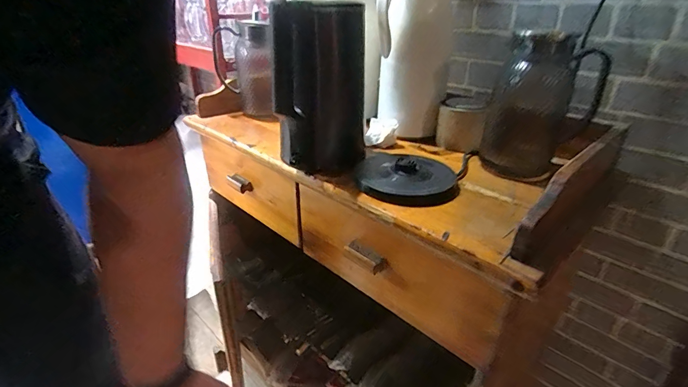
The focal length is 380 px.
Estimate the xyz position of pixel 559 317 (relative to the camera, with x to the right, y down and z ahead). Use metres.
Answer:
(0.459, 0.265, 0.810)

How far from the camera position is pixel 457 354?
497 mm

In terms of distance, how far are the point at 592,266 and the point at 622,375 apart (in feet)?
0.77

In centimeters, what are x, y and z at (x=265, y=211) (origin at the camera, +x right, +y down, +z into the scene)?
(-16.0, 3.7, 76.9)

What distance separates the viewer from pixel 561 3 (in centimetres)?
62.1

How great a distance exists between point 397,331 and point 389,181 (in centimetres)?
44.1

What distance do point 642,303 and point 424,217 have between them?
50.5cm

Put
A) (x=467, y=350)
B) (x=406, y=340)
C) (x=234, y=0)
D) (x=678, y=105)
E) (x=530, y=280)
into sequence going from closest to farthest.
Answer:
(x=530, y=280) → (x=467, y=350) → (x=678, y=105) → (x=406, y=340) → (x=234, y=0)

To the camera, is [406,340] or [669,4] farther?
[406,340]

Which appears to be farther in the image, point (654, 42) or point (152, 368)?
point (654, 42)

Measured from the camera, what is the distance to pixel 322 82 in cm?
55.8

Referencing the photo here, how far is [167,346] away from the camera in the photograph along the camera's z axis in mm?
409

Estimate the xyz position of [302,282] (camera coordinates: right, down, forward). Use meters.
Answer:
(-0.106, 0.227, 0.965)

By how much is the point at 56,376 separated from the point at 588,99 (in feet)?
2.94

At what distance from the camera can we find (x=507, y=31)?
27.07 inches

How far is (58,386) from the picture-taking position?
0.51m

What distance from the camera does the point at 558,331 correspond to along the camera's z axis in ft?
2.69

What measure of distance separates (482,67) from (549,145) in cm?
21.6

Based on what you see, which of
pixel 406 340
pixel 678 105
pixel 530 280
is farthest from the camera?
pixel 406 340

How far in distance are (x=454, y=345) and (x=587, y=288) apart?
42.1cm

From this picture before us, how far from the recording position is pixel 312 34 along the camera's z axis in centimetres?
51.1

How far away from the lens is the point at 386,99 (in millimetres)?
784
